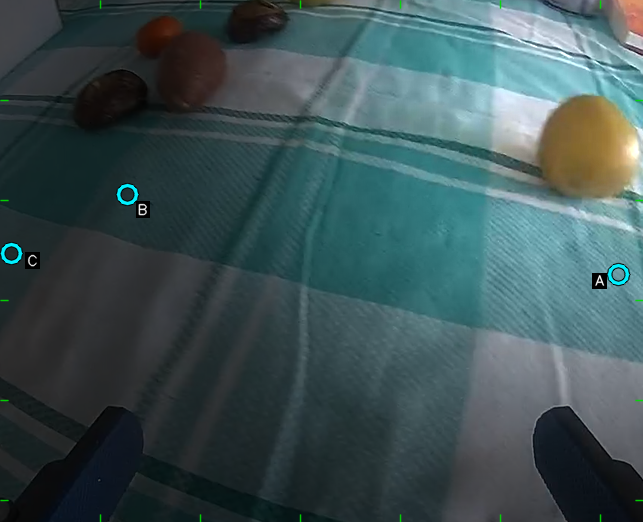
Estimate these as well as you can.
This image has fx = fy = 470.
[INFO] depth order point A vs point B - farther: Point B.
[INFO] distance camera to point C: 0.182 m.
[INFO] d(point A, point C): 0.269 m.
